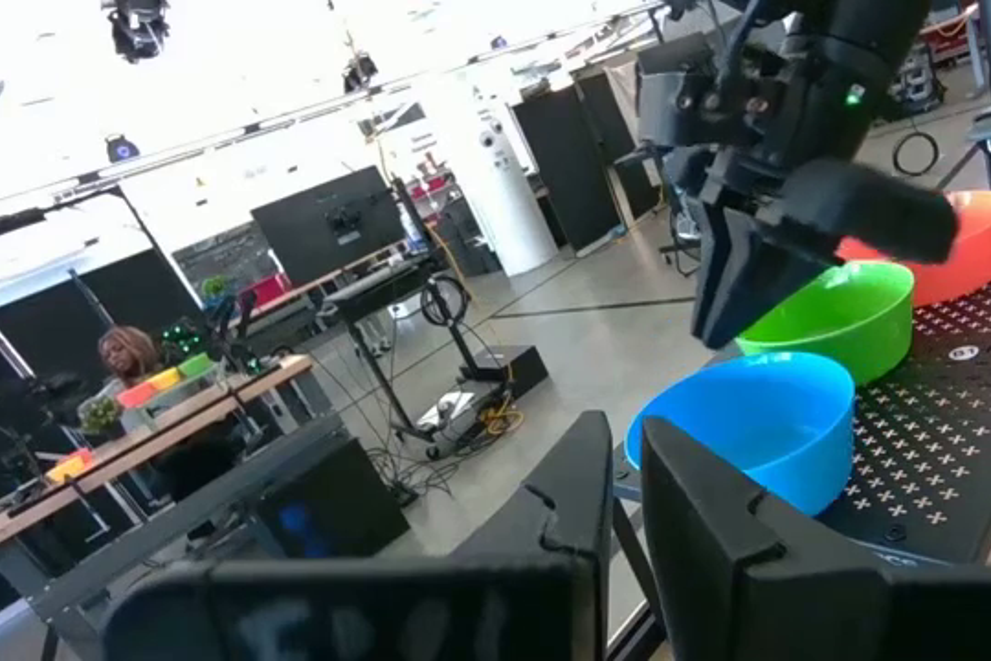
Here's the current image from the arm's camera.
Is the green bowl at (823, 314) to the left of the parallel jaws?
No.
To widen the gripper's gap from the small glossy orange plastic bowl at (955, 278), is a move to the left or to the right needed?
Left.
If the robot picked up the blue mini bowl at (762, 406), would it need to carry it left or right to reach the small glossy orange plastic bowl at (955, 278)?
Right.
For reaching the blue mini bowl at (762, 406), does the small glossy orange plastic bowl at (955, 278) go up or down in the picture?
Down.
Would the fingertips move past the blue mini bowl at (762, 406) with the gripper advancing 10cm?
No.
